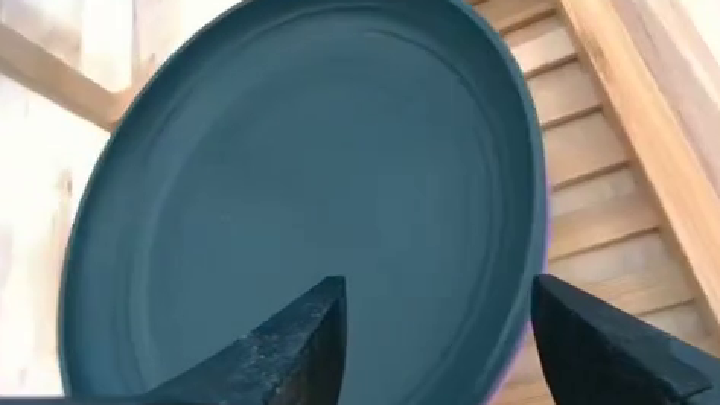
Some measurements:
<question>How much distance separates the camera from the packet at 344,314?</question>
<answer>This photo doesn't show any packet.</answer>
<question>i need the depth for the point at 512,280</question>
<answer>13.5 cm</answer>
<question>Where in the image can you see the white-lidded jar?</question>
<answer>I can't find the white-lidded jar in this picture.</answer>
